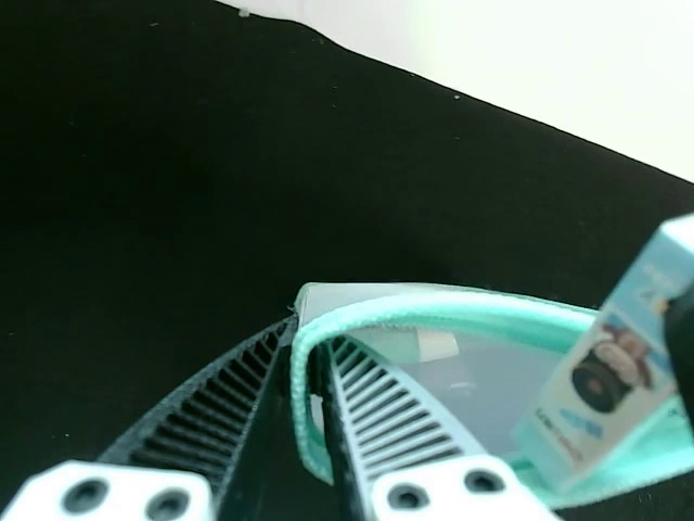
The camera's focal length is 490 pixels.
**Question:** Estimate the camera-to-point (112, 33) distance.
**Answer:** 30.3 centimeters

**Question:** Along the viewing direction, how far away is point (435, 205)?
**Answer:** 31.6 centimeters

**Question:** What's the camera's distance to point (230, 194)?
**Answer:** 29.1 centimeters

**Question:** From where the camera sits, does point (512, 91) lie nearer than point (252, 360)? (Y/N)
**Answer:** N

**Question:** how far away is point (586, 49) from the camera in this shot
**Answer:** 35.4 centimeters

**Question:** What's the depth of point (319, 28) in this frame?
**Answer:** 32.8 centimeters

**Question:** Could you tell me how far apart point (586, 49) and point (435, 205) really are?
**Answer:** 16.7 centimeters

